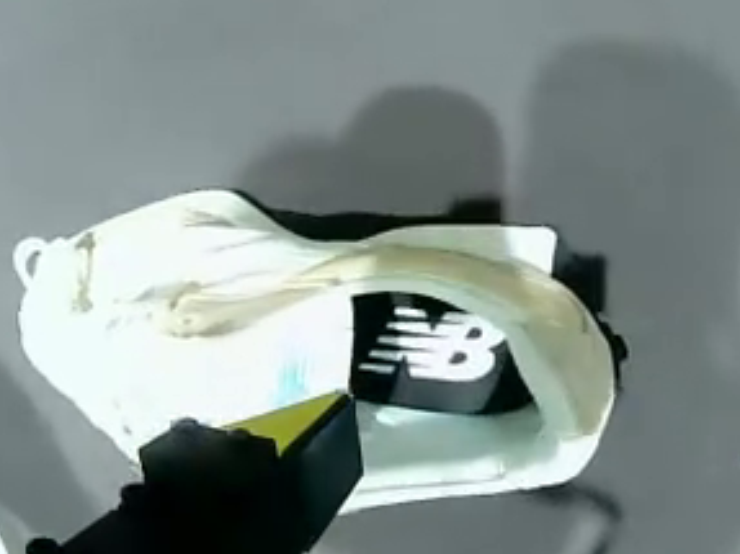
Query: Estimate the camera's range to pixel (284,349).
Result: 17 centimeters
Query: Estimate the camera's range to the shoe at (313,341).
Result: 17 centimeters
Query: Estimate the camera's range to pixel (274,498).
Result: 9 centimeters
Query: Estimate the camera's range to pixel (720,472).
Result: 24 centimeters
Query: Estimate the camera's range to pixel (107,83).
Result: 28 centimeters
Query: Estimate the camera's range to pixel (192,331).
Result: 18 centimeters
